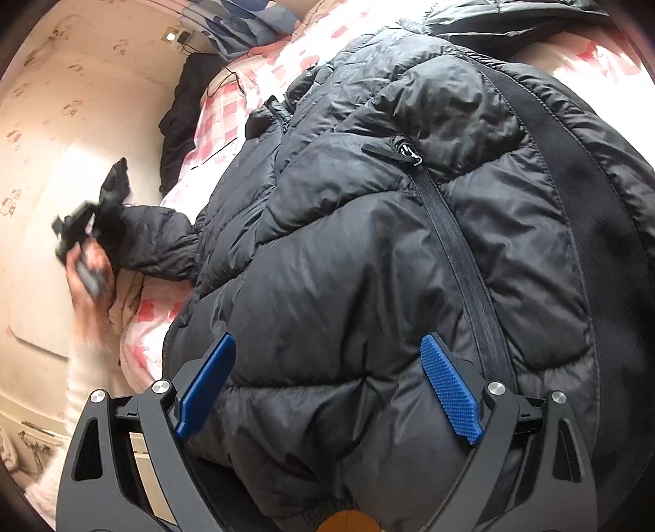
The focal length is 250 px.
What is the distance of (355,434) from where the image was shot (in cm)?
11.0

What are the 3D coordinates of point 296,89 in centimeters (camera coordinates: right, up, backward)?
(-5.6, 33.3, -38.1)

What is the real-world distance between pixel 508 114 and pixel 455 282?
0.104 m

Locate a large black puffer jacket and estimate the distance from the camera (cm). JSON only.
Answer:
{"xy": [389, 245], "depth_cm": 12.9}

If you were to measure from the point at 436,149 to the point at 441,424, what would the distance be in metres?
0.153

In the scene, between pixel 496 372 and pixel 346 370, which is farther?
pixel 346 370

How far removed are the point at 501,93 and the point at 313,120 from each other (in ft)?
0.665

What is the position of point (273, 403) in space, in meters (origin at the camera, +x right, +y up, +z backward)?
(-0.030, -0.078, -0.126)

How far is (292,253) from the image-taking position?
164mm

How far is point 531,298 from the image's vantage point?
0.257 feet

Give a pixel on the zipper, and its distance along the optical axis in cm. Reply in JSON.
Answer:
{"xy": [462, 254], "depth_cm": 11.1}

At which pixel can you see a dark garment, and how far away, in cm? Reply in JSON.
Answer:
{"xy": [184, 114], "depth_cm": 71.0}

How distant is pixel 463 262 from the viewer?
4.32 inches

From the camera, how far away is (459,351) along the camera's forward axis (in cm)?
9.7

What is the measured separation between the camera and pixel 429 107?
0.433ft

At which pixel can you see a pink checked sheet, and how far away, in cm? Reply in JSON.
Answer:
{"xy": [229, 114], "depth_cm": 67.6}

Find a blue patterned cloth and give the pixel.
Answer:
(245, 20)

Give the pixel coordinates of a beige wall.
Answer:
[82, 122]

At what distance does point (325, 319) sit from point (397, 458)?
0.082 metres

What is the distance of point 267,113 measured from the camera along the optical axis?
1.369 ft

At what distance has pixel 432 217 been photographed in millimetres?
129
